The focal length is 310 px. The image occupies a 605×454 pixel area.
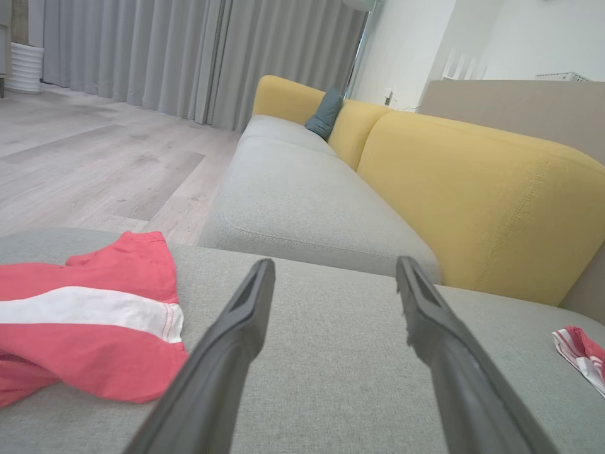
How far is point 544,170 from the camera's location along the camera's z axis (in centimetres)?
59.4

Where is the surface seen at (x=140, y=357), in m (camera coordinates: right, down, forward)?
(-0.118, 0.095, 0.230)

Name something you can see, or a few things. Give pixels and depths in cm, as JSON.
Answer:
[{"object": "yellow backrest", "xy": [484, 202], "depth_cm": 68.9}]

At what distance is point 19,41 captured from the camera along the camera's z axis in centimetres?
259.9

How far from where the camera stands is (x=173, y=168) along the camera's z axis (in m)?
1.885

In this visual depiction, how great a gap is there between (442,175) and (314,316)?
0.712m

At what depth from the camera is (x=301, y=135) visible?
203.4cm

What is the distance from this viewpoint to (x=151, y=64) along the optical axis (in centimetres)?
324.4

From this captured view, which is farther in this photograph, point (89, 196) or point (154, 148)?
point (154, 148)

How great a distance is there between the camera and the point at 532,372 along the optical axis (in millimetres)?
331

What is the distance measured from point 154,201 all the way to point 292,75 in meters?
2.644

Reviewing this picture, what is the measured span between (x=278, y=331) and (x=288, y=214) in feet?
1.312

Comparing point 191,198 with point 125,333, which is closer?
point 125,333

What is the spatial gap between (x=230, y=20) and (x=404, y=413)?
380.9cm

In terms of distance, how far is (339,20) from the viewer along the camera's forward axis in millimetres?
3311

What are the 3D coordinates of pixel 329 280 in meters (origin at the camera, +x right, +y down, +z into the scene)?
(0.039, 0.078, 0.439)

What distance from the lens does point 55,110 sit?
2.406m

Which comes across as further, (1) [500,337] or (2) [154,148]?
(2) [154,148]
